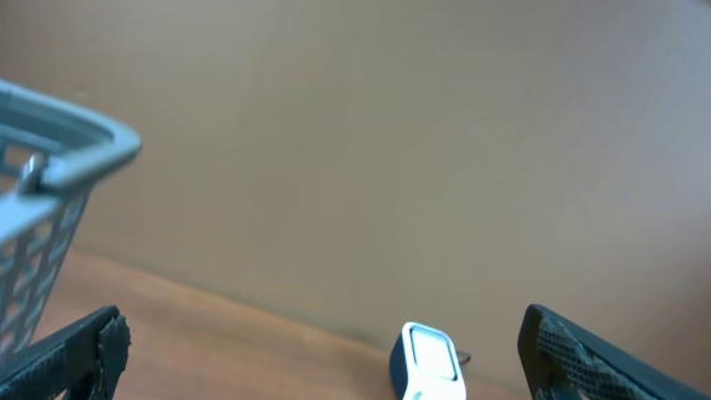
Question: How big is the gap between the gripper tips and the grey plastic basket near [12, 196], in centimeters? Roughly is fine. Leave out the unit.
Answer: 13

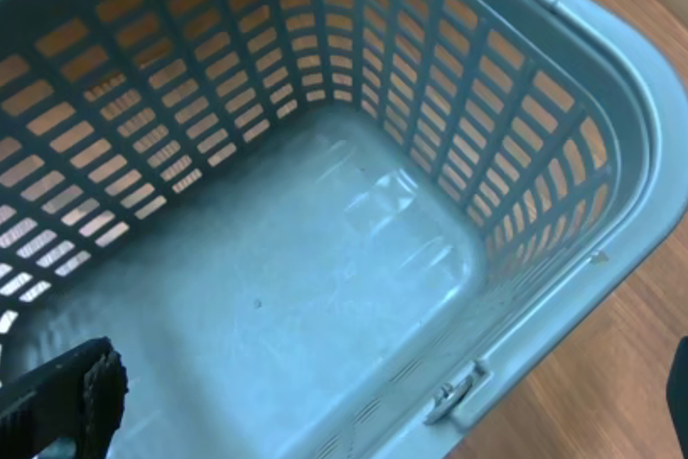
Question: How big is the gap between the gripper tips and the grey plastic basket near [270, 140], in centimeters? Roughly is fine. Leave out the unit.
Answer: 42

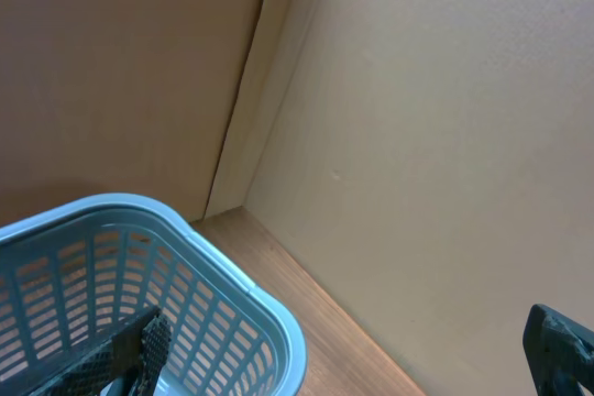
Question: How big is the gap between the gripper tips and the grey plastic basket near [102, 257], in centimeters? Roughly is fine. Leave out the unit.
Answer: 44

